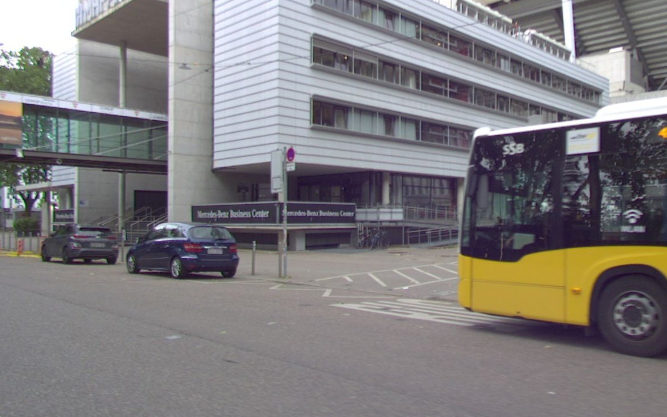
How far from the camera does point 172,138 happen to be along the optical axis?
32.7 metres

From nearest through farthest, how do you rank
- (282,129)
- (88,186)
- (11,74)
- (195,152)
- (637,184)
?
(637,184)
(282,129)
(195,152)
(88,186)
(11,74)

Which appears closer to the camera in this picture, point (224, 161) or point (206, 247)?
point (206, 247)

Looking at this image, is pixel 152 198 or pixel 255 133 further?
pixel 152 198

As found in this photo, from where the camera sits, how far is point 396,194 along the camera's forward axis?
3484 centimetres

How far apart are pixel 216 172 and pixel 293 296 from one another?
899 inches

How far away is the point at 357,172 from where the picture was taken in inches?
1284

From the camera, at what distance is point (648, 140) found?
6290 millimetres

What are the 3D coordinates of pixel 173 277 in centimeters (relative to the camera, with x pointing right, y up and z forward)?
(-430, -183, 1646)

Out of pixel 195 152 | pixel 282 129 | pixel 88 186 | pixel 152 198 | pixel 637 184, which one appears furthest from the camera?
pixel 152 198

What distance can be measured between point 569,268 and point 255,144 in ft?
75.0

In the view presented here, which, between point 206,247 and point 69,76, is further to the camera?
point 69,76

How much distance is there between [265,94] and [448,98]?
12.8 metres

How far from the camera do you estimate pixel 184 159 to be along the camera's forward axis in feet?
108

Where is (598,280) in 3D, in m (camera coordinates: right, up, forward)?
(3.23, -0.87, 6.66)

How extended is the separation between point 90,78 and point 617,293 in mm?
44244

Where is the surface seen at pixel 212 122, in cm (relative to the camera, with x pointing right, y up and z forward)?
(-680, 481, 3405)

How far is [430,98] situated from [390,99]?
351cm

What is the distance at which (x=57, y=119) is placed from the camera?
125 feet

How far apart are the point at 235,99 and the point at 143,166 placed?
1131 centimetres

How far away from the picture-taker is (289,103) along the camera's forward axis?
27495mm

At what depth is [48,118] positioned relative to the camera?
37.8 m

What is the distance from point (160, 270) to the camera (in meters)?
17.2
